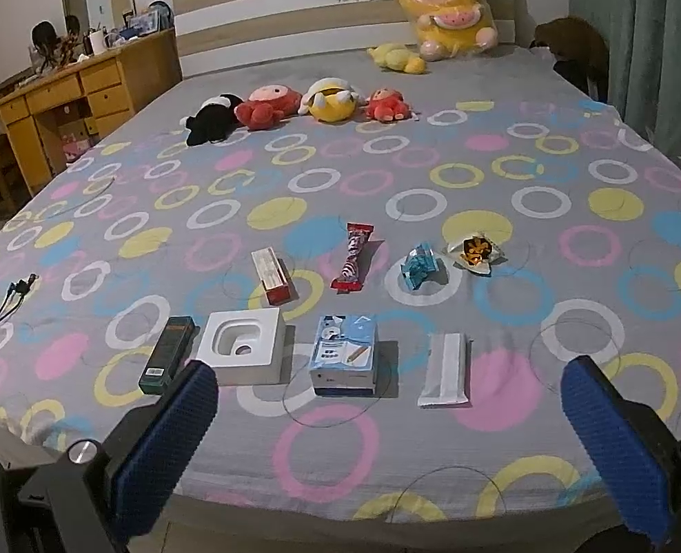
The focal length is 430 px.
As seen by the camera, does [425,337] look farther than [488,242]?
No

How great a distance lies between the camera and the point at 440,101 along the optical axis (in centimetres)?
114.5

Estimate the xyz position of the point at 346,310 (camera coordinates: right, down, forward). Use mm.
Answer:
(7, 44, 537)

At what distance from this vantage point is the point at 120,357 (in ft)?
1.705

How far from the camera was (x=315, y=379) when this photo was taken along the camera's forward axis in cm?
42.1

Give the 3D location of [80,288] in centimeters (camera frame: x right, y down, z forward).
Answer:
(-47.0, 3.0, 66.2)

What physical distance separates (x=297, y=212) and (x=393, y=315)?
314 millimetres

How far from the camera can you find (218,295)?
596mm

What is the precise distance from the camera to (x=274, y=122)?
116.1cm

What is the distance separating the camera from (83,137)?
2064 mm

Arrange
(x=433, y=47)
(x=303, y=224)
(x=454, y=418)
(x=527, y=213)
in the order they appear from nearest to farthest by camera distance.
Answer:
(x=454, y=418) → (x=527, y=213) → (x=303, y=224) → (x=433, y=47)

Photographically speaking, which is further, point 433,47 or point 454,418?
point 433,47

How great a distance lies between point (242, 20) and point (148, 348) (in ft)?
6.378

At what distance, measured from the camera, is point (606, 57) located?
4.240ft

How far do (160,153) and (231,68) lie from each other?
3.728 feet

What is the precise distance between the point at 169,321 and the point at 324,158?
1.763 ft

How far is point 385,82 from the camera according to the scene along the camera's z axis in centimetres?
139.6
